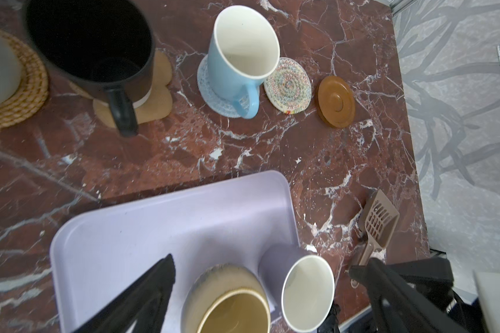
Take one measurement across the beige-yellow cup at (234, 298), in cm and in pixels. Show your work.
Physical size ~ 9.1 cm
Opposite edges: (186, 298), (266, 298)
Size in pixels = 266 - 186 = 80 px
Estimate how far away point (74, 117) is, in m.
0.241
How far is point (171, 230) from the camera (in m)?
0.272
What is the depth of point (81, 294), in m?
0.224
